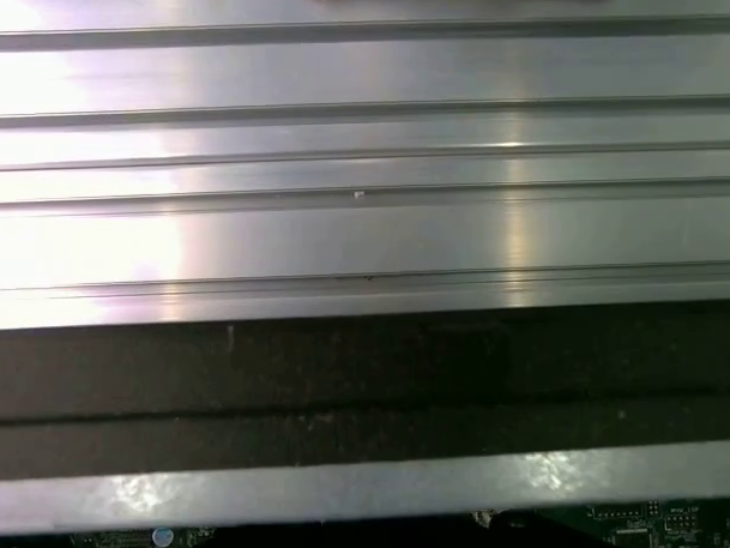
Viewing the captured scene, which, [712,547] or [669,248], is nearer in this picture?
[712,547]

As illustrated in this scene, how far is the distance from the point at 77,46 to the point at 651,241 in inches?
11.41

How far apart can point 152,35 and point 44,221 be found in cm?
10.1

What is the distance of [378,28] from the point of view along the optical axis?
0.226 metres

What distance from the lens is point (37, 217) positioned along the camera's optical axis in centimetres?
22.2

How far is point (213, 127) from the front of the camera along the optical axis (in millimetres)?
224

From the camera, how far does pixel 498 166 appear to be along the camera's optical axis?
22.7cm

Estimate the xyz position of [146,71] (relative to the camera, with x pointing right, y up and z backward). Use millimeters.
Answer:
(-103, 95, -223)

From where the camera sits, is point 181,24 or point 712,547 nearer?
point 712,547

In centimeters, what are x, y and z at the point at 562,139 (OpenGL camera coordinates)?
(9.4, 6.4, -22.7)

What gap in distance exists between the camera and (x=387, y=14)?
225 mm

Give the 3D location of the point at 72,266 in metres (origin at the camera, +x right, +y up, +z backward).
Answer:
(-0.138, 0.003, -0.221)

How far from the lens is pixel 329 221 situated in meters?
0.226

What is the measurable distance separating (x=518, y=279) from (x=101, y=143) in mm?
208

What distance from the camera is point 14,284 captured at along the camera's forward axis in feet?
0.720

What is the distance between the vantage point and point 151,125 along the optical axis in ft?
0.729

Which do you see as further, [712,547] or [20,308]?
[20,308]

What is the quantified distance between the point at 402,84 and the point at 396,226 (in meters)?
0.066

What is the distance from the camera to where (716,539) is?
18.8 cm

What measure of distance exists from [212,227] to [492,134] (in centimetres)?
13.9

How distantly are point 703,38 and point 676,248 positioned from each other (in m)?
0.101
